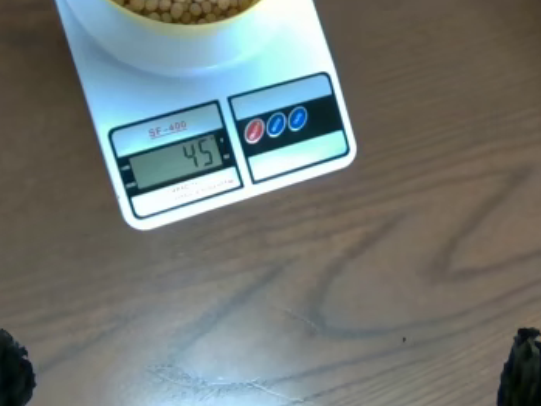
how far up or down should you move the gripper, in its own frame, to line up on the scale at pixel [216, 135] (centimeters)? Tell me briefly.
Shift 3.2 cm down.
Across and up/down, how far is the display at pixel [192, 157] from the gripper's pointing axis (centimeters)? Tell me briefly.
You'd move 4.7 cm to the left and 4.4 cm down.
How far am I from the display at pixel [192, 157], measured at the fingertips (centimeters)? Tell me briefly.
The gap is 22.1 cm.
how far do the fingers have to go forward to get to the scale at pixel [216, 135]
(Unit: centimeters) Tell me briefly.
21.9 cm.
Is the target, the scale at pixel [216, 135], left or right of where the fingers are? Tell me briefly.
Left, I think.
